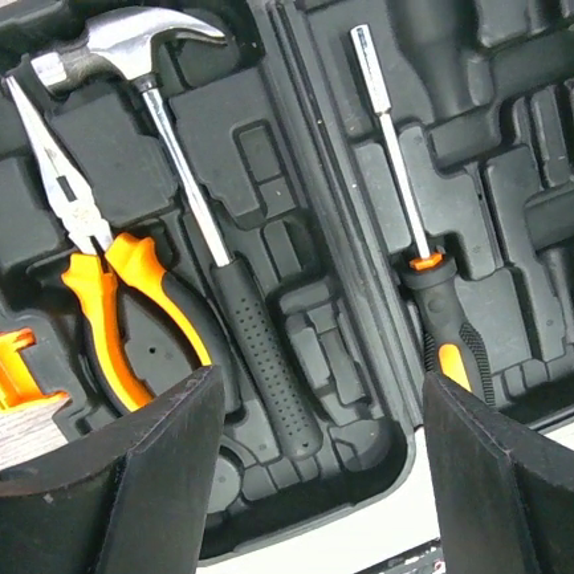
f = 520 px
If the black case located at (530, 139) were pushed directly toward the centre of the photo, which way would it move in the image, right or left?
Left

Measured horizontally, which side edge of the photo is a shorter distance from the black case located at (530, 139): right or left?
Right

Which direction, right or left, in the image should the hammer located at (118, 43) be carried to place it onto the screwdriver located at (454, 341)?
Right

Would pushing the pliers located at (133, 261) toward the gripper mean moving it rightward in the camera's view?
Yes

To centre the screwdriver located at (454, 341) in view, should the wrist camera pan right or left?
Right

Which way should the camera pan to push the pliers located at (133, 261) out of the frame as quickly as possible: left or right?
Right

